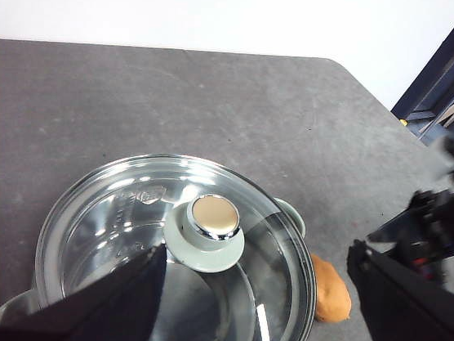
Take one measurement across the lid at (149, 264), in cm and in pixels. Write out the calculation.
Physical size: about 24.5 cm
Endpoints: (36, 264), (311, 264)
Size in the image = 311 - 36 = 275 px
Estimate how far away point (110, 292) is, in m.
0.09
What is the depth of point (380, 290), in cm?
10.8
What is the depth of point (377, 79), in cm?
140.6
